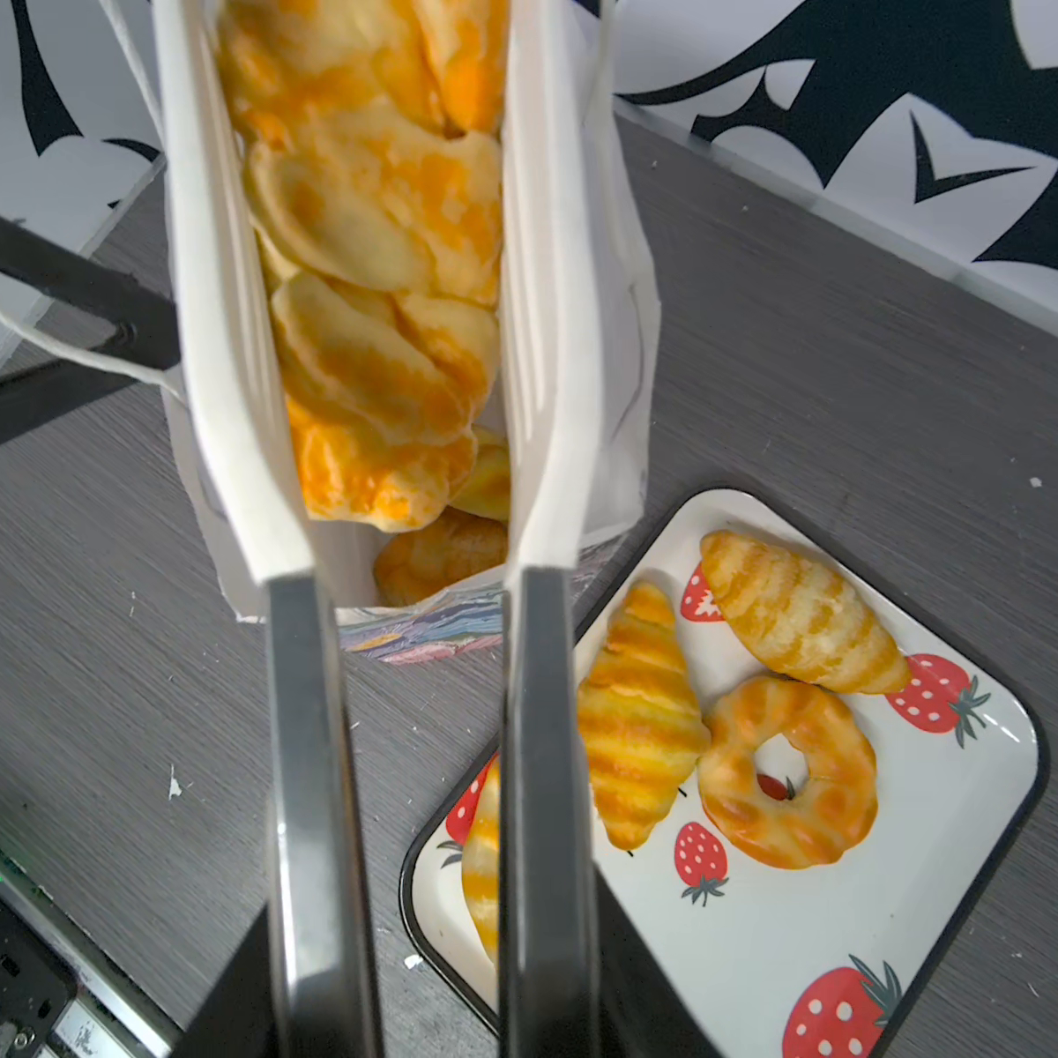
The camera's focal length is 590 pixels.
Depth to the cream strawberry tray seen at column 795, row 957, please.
Estimated at 358 millimetres.
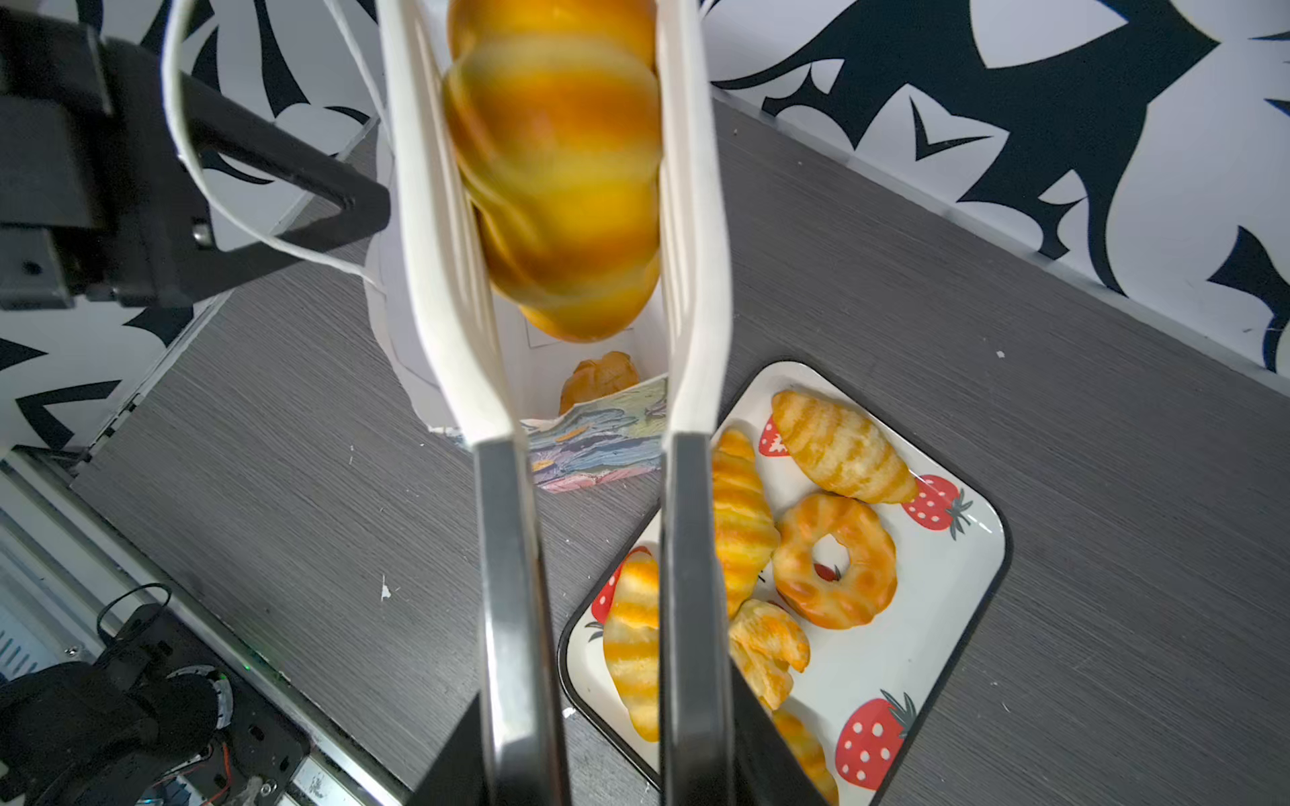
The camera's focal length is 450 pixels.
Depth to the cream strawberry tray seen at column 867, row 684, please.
Estimated at 382 millimetres.
